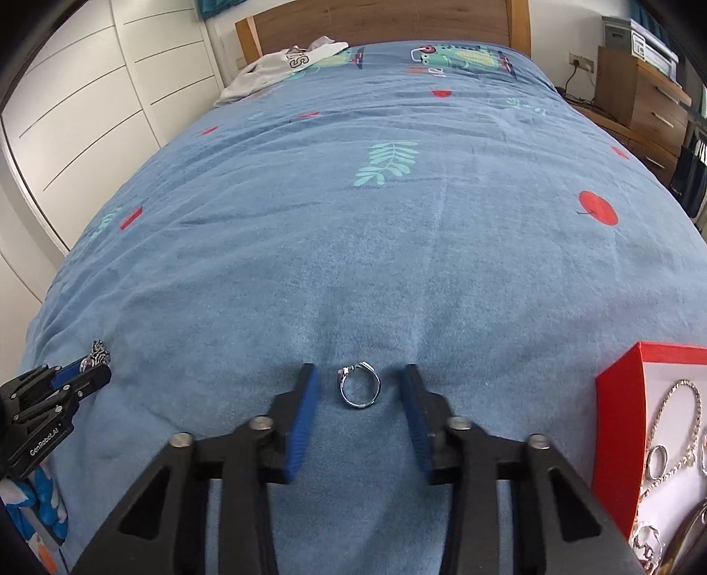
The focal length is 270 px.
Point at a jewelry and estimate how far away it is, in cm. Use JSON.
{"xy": [344, 372], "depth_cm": 11.7}
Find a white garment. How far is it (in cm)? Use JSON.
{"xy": [244, 84], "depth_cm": 84.0}
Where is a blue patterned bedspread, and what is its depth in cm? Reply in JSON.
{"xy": [393, 206], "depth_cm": 18.2}
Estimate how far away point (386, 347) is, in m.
0.122
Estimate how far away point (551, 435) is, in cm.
8.5
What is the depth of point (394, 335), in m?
0.124
